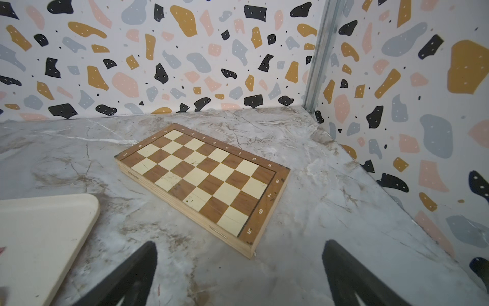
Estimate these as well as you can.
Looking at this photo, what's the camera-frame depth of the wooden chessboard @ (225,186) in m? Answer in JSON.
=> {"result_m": 0.222}
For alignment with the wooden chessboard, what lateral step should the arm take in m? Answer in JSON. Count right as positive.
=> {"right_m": -0.022}
